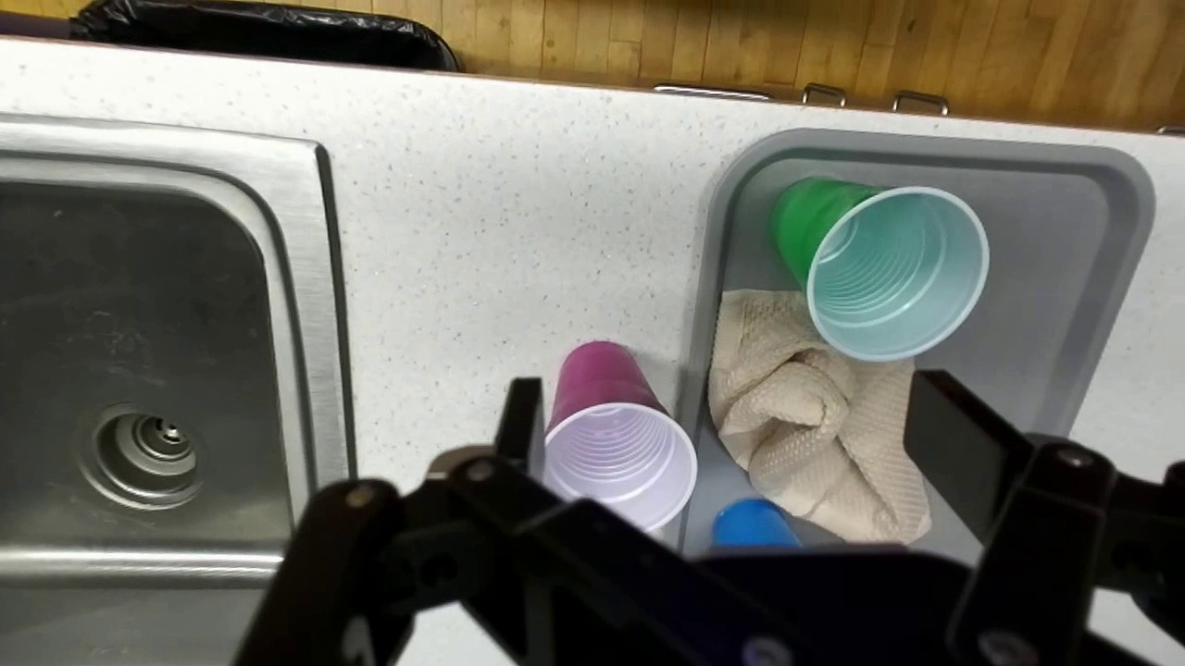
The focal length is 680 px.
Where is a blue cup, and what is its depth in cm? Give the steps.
Location: (754, 524)
Edges: (713, 523), (787, 523)
Size in pixels = 787 − 713 = 74 px
Physical size ≈ 5.6 cm
Distance = focal length × physical size ÷ size in pixels = 680 × 5.6 ÷ 74 = 51.5 cm
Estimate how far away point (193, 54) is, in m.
0.387
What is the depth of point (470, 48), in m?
1.168
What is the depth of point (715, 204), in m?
0.436
